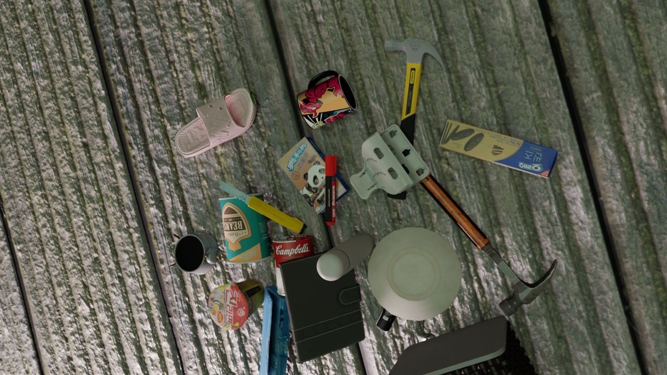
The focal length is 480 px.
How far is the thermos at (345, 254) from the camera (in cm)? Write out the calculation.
Edges: (318, 274), (373, 238)
True size parallel to the image plane ≈ 12.7 cm
Apparent size = √((373 - 318)² + (274 - 238)²) = 66 px
Depth = focal length · true size / apparent size = 480 · 12.7 / 66 = 92.4 cm
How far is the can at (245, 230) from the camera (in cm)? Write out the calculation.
Edges: (235, 197), (242, 263)
True size parallel to the image plane ≈ 14.8 cm
Apparent size = √((242 - 235)² + (263 - 197)²) = 66 px
Depth = focal length · true size / apparent size = 480 · 14.8 / 66 = 107.6 cm
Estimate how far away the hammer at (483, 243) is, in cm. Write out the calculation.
Edges: (427, 175), (514, 313)
True size parallel to the image plane ≈ 31.7 cm
Apparent size = √((514 - 427)² + (313 - 175)²) = 163 px
Depth = focal length · true size / apparent size = 480 · 31.7 / 163 = 93.3 cm
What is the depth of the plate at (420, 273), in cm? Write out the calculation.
Edges: (367, 275), (462, 275)
True size parallel to the image plane ≈ 19.0 cm
Apparent size = 462 - 367 = 95 px
Depth = focal length · true size / apparent size = 480 · 19.0 / 95 = 96.0 cm
